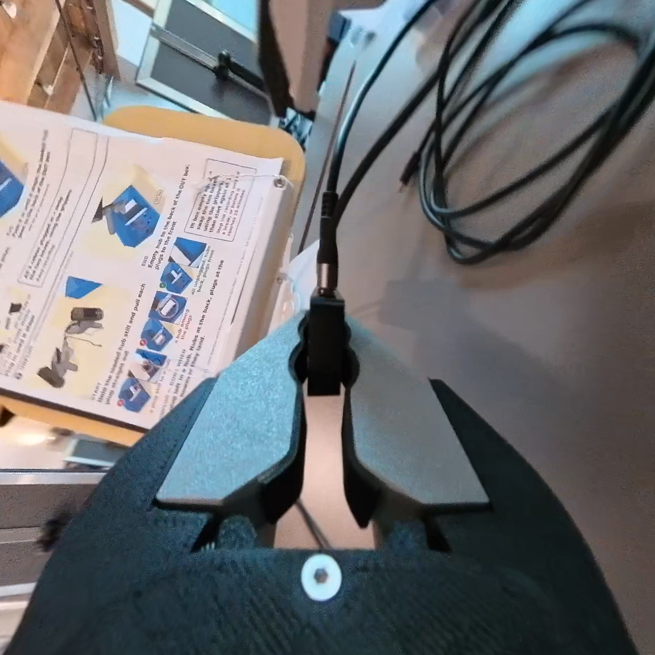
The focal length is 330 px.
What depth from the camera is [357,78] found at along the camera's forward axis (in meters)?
0.531

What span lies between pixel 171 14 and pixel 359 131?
0.644 metres

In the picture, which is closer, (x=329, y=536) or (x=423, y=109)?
(x=329, y=536)

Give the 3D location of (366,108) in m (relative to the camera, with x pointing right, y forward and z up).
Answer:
(0.052, 0.450, 0.284)

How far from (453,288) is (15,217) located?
1.415 ft

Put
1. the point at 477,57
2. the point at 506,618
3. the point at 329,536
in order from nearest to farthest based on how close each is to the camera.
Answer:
the point at 506,618, the point at 329,536, the point at 477,57

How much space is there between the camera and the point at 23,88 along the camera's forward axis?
4.143m

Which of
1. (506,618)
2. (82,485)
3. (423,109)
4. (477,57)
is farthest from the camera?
(82,485)

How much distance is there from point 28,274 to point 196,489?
38.7cm

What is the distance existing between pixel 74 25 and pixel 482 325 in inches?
299.84

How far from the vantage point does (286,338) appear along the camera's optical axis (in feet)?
0.367

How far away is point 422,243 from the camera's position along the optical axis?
9.84 inches

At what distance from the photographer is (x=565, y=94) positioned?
0.180m

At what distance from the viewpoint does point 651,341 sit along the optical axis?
0.375 ft

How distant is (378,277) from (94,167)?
317 millimetres

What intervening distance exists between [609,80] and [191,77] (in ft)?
2.841

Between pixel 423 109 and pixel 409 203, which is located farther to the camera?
pixel 423 109

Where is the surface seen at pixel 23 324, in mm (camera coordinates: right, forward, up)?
(-291, 317, 2)

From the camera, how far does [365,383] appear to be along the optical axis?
9.3 cm

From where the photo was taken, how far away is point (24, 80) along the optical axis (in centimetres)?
414.1

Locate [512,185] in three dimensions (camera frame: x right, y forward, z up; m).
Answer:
(0.097, 0.179, 0.073)

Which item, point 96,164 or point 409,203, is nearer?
point 409,203

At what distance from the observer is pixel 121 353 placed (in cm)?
30.5
